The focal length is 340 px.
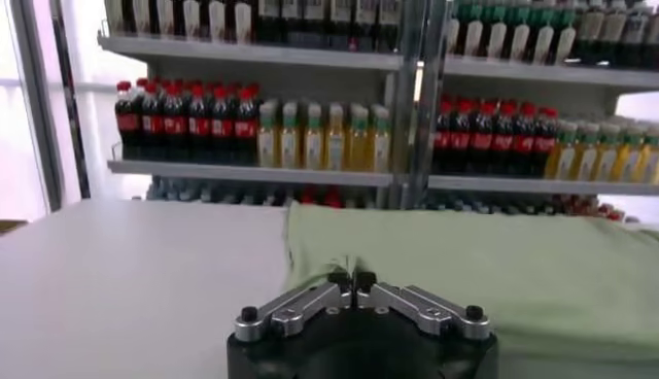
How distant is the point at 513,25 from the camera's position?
105.6cm

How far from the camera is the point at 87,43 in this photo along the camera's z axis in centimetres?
153.0

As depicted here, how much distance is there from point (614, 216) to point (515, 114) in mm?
521

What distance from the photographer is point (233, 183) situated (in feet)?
4.387

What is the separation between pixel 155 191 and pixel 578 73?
149.5 cm

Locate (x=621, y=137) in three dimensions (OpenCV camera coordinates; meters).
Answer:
(0.985, -0.187, 1.141)

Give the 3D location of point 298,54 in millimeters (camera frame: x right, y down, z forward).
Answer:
(-101, -406, 990)

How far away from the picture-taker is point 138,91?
105.3cm

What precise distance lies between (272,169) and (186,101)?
0.333 m

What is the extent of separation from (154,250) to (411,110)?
79.5 cm

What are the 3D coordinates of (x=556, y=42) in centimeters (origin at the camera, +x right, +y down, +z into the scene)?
(71.5, -47.7, 106.7)

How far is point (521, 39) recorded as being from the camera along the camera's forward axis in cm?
105.2

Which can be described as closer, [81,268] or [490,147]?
[81,268]

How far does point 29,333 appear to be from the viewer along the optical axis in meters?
0.269

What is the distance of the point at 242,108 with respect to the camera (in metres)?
1.044

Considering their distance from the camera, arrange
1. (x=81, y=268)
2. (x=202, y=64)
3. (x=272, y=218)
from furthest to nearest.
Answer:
(x=202, y=64) > (x=272, y=218) > (x=81, y=268)

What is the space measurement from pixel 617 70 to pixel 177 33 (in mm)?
1366

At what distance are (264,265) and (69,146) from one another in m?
1.870

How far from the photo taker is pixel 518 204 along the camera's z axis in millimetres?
1368

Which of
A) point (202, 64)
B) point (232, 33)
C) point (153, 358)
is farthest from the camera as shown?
point (202, 64)

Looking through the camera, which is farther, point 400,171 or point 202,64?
point 202,64

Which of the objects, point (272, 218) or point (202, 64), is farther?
point (202, 64)

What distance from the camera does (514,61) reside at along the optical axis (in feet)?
3.527
